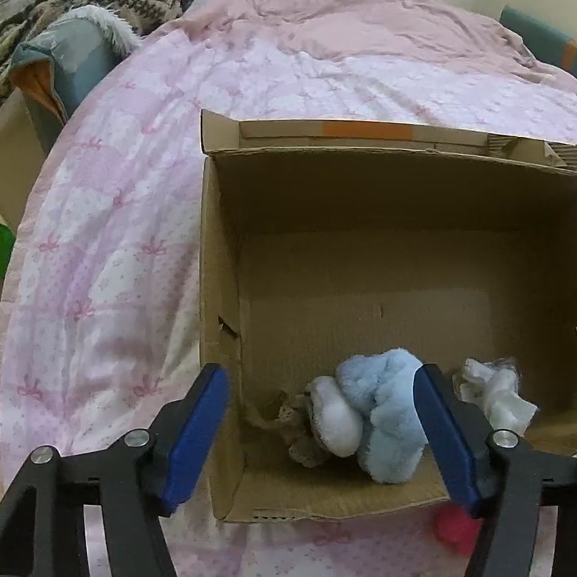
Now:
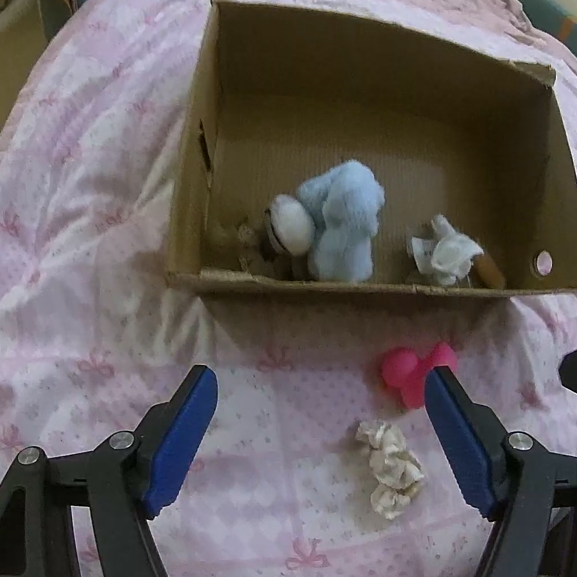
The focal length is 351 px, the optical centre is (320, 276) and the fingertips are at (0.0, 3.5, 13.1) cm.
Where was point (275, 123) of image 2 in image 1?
[302, 270]
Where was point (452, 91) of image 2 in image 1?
[492, 205]
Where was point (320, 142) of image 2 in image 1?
[354, 288]
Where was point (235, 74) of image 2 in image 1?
[248, 218]
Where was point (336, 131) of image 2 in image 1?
[370, 269]
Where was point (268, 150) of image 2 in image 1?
[297, 306]
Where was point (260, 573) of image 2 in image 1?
out of view
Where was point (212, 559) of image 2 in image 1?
out of view
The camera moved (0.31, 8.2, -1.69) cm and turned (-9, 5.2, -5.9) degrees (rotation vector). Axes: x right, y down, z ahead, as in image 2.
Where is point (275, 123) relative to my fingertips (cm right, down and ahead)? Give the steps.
Match in image 1: (302, 270)
Lens distortion: too large to triangulate
Depth by eye ≈ 27.8 cm
Right of the camera ≈ -3.8 cm
Down from the camera ≈ -13.1 cm
Offset = (right, down, depth) − fingertips = (-3.8, -13.1, 27.8) − (0.0, 3.5, 13.1) = (-3.8, -16.6, 14.7) cm
Between the fingers? no
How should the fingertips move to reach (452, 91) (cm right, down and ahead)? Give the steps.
Match in image 1: (492, 205)
Lens distortion: too large to triangulate
Depth by eye ≈ 26.3 cm
Right of the camera ≈ 11.6 cm
Down from the camera ≈ -16.3 cm
Offset = (right, down, depth) − fingertips = (11.6, -16.3, 26.3) − (0.0, 3.5, 13.1) = (11.6, -19.8, 13.2) cm
Between the fingers? no
